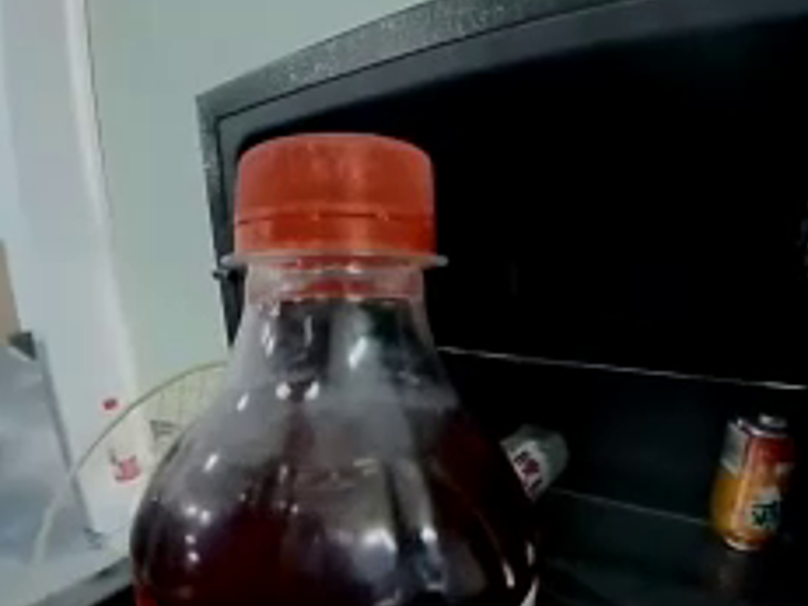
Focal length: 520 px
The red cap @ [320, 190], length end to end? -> approximately 2.7 cm
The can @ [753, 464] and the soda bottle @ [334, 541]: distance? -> approximately 44.6 cm
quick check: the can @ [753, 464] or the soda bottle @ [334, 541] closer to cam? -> the soda bottle
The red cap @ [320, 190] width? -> approximately 1.5 cm
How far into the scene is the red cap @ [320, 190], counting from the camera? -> approximately 6.7 cm
